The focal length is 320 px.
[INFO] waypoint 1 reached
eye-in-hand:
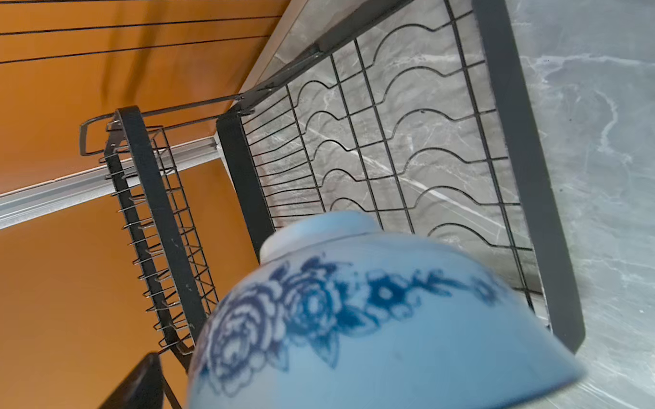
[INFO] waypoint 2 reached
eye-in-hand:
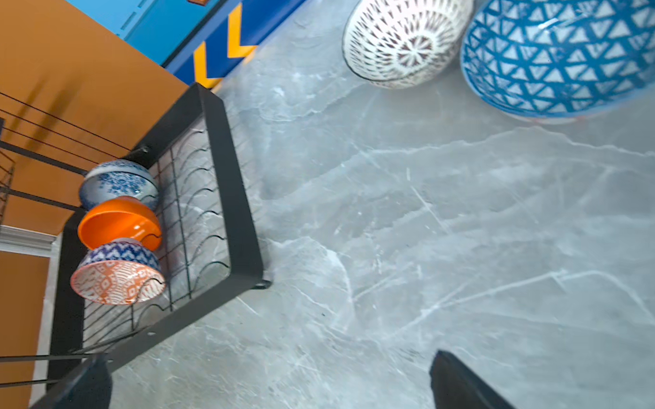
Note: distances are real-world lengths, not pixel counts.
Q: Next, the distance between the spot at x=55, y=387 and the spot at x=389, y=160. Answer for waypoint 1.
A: Close to 62.4 cm.
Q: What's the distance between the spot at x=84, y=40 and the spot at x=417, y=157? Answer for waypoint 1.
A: Around 36.4 cm.
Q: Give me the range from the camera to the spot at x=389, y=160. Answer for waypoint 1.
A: Looks like 34.9 cm.
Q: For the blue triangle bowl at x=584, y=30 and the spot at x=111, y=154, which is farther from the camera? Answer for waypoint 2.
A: The spot at x=111, y=154, by depth.
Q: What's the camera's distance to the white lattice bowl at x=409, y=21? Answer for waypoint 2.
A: About 34.1 cm.
